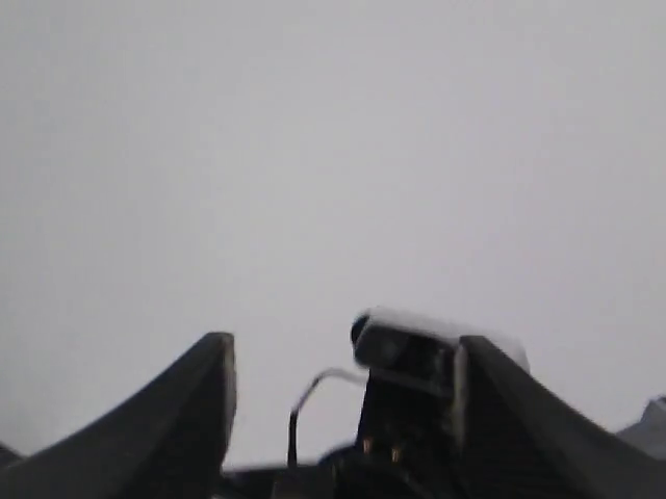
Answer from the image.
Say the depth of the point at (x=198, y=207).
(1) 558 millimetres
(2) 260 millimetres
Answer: 1
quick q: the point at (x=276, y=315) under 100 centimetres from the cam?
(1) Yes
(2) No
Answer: 1
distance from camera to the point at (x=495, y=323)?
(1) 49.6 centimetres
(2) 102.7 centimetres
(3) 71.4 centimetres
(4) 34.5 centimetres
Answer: 1
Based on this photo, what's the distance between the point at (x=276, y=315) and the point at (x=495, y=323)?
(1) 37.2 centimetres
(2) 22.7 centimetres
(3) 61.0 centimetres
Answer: 2
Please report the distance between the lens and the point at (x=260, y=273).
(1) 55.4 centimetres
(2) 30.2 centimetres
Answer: 1
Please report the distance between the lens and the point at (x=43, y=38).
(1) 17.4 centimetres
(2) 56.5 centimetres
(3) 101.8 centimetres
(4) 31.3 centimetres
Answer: 2
